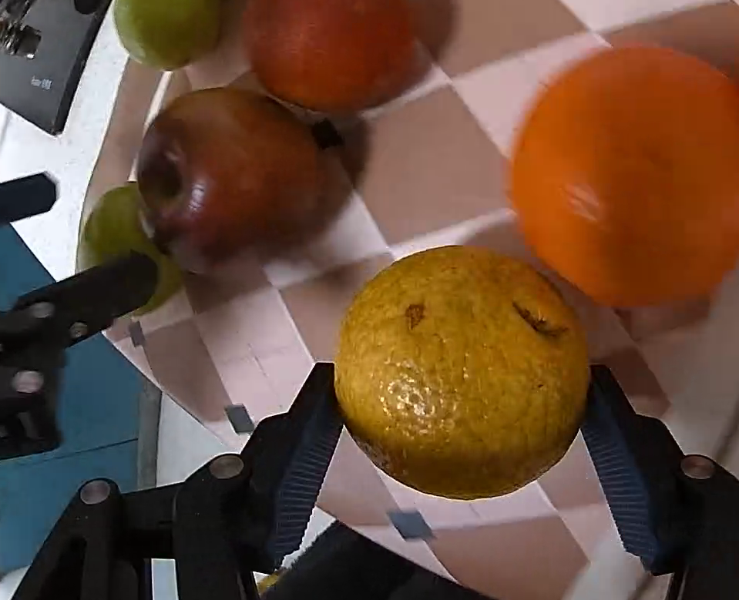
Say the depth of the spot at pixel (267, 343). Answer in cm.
around 18.2 cm
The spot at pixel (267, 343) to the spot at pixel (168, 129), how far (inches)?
around 3.5 in
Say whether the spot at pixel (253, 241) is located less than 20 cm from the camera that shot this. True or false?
true
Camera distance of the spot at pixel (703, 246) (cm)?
around 7.6 cm
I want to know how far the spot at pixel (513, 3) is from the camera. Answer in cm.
around 13.0 cm
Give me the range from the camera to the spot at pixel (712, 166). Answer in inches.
around 2.8 in
